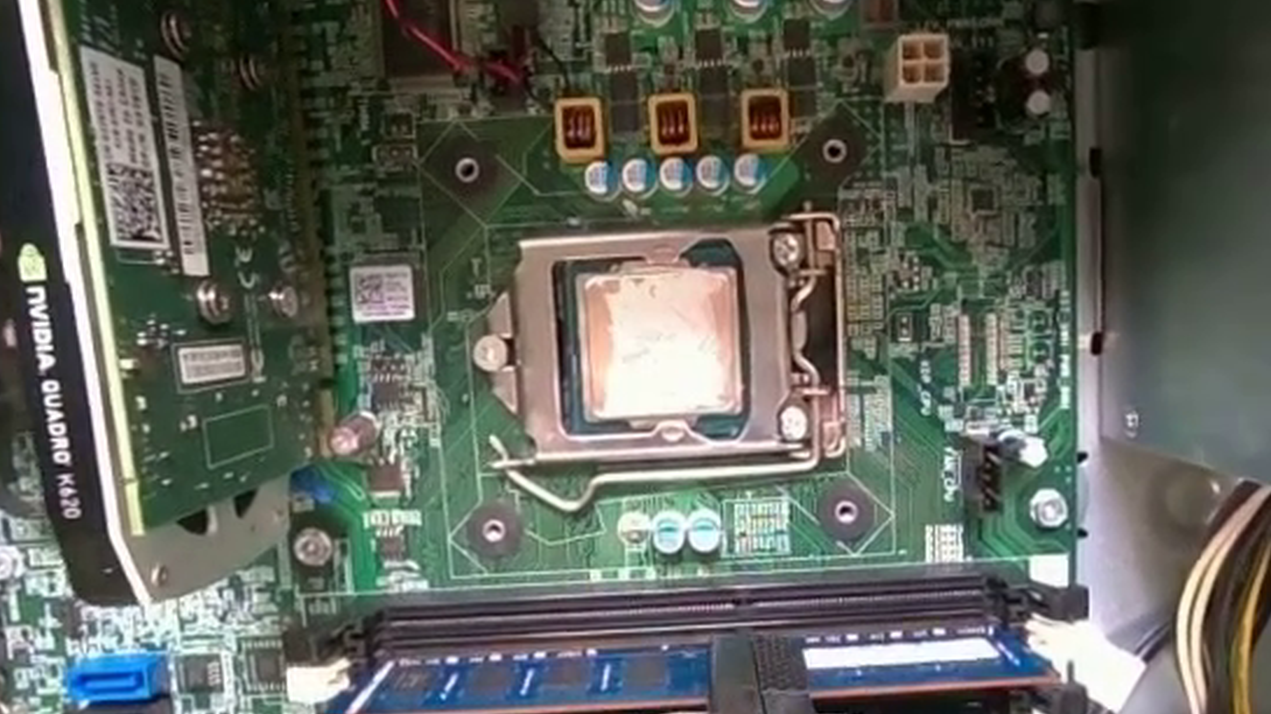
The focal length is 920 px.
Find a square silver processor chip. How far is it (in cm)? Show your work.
Pixel: (661, 327)
Edges: (582, 345), (738, 339)
Apparent size = √((738 − 582)² + (345 − 339)²) = 156 px
Physical size ≈ 3.2 cm
Depth = focal length × physical size ÷ apparent size = 920 × 3.2 ÷ 156 = 18.9 cm
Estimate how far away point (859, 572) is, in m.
0.197
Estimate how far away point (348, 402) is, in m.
0.194
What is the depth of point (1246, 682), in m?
0.204
